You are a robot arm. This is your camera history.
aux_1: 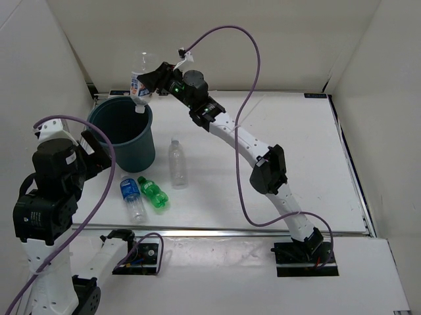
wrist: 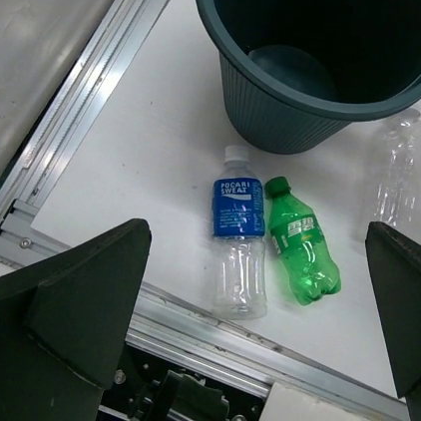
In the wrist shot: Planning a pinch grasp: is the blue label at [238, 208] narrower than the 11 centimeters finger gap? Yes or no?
Yes.
